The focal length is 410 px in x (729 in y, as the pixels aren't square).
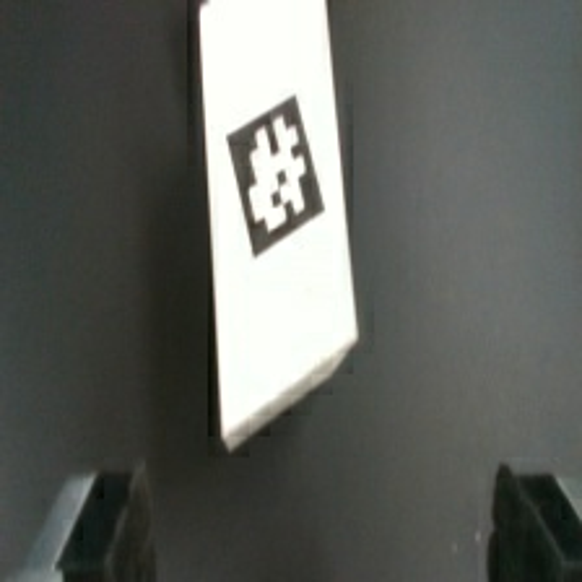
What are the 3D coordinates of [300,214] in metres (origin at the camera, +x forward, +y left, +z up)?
(0.104, -0.001, 0.010)

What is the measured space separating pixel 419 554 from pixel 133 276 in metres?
0.104

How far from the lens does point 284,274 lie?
101 millimetres

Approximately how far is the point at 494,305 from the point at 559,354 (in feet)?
0.082

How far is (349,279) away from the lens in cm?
10.2

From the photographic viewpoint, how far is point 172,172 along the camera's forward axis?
140 millimetres

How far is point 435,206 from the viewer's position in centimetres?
14.9

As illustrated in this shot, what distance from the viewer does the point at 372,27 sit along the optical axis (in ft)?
0.516

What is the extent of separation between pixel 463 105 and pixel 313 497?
10.0 cm

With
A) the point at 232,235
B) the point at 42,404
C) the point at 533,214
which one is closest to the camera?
the point at 232,235

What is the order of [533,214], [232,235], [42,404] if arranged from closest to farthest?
1. [232,235]
2. [42,404]
3. [533,214]

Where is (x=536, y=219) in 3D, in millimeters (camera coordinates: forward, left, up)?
(153, -90, 14)

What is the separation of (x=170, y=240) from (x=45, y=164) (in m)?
0.043

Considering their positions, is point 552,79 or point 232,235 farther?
point 552,79

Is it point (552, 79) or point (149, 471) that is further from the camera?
point (552, 79)

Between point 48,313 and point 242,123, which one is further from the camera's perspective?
point 48,313

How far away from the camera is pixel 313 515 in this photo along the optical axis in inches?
5.05

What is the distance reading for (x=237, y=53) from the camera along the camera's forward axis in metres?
0.109

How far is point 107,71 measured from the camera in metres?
0.143

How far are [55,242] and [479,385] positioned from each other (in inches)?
5.62

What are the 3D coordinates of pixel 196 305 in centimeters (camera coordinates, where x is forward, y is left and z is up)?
(13.4, 3.2, -0.3)

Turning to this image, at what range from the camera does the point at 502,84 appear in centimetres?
16.0

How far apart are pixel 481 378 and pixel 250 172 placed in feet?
0.297
